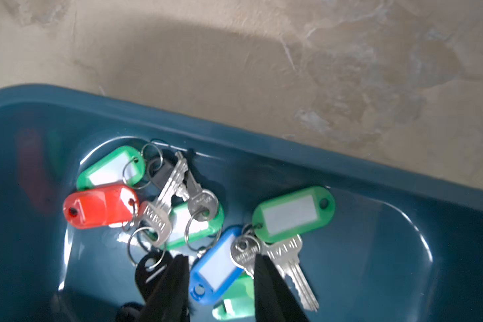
(1) As the camera sees it, on which side, left or right, is the blue tag near column 214, row 273 free to be touched without a sideways swipe also catching the green tag near column 294, row 213? Format: JSON
Solution: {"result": "left"}
(2) If y counts upward from the bottom of the image, does min(y of the green tag near column 294, row 213, y of the blue tag near column 214, row 273) equal the y of the green tag near column 294, row 213? Format: JSON
Solution: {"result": "no"}
(3) If the green tag near column 294, row 213 got shoved away from the blue tag near column 214, row 273, would it move to the right from the camera's view? Format: JSON
Solution: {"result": "yes"}
(4) Which image half, right or left, should the arm drop a lid in so it is on the other side from the part of the storage box near column 147, row 112? Format: JSON
Solution: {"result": "right"}
